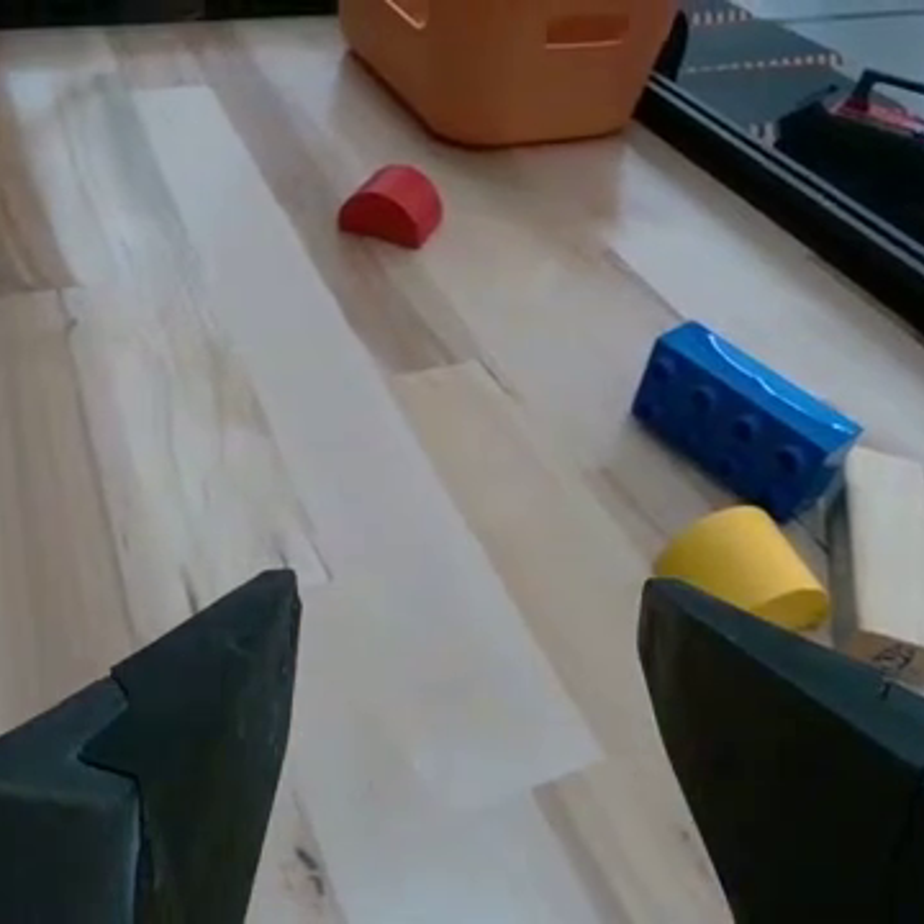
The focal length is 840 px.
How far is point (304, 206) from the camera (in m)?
0.374
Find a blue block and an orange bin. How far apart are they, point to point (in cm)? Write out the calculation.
Blue block: pixel (719, 406), depth ≈ 25.8 cm
Orange bin: pixel (519, 73), depth ≈ 39.5 cm
Difference across the image ≈ 17.4 cm
Depth difference = 39.5 − 25.8 = 13.7 cm
Straight-line distance = √(difference across the image² + depth difference²) = √(17.4² + 13.7²) = 22.1 cm
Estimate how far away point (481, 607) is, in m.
0.225
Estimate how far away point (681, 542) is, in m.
0.231
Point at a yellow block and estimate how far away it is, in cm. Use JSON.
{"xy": [730, 555], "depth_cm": 22.2}
